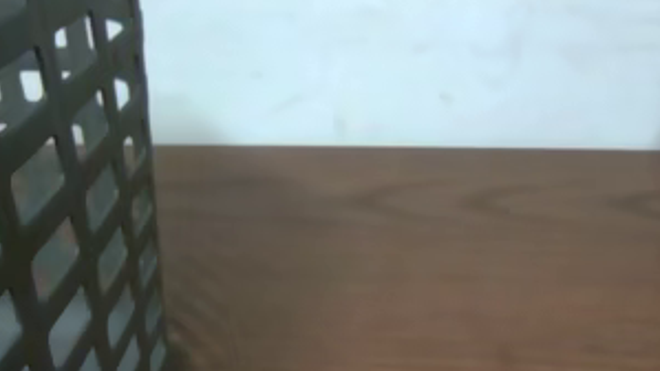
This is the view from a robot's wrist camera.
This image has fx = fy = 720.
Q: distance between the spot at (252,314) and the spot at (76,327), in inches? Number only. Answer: 6.9
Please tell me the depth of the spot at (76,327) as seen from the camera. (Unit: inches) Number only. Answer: 9.1
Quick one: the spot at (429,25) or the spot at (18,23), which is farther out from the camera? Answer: spot at (429,25)
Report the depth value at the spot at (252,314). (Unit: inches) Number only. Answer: 15.8
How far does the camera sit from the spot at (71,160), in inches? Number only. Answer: 8.6
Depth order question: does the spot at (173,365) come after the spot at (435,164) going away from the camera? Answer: Nope.
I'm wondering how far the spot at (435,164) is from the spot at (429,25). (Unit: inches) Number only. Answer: 4.3
